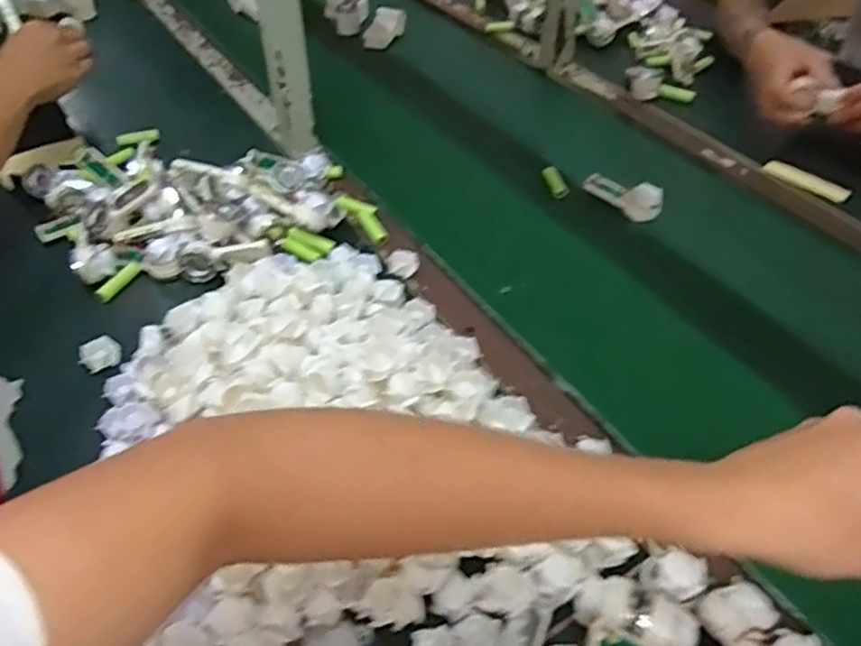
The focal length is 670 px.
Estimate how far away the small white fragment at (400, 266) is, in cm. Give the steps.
Edge pixels: (384, 262), (420, 262)
Physical size ≈ 3.8 cm
Size in the image = 420 - 384 = 36 px
Depth = focal length * physical size / size in the image = 670 * 3.8 / 36 = 70.7 cm
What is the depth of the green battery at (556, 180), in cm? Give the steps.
Edge pixels: (546, 166), (563, 198)
Physical size ≈ 4.4 cm
Size in the image = sqrt((563 - 546)^2 + (198 - 166)^2) = 36 px
Depth = focal length * physical size / size in the image = 670 * 4.4 / 36 = 81.9 cm
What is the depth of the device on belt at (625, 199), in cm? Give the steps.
Edge pixels: (581, 186), (663, 202)
Physical size ≈ 10.0 cm
Size in the image = sqrt((663 - 581)^2 + (202 - 186)^2) = 84 px
Depth = focal length * physical size / size in the image = 670 * 10.0 / 84 = 79.8 cm
